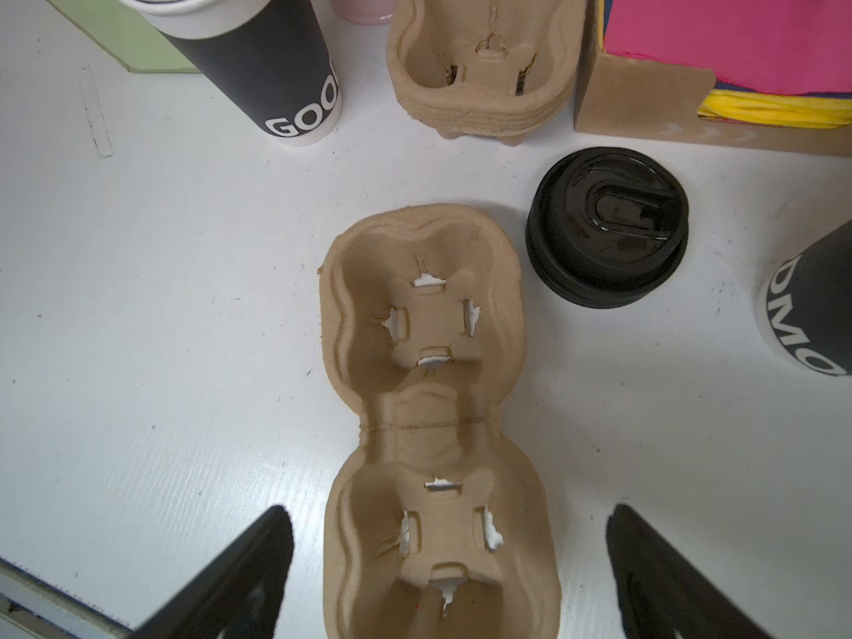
Q1. is the loose black lid at (x=607, y=226) left of the jaws
Reply YES or NO.
A1. NO

Q2. Tell me which way, left or right, the TCP should go for the brown two-cup carrier at (x=424, y=317).
A2. left

Q3. What forward advance puts the fingertips level with the brown two-cup carrier at (x=424, y=317) (millimetres)?
A3. 147 mm

Q4. With 100 mm more along my pointing direction, would I still be short of the loose black lid at (x=607, y=226)? Reply YES or NO.
A4. YES

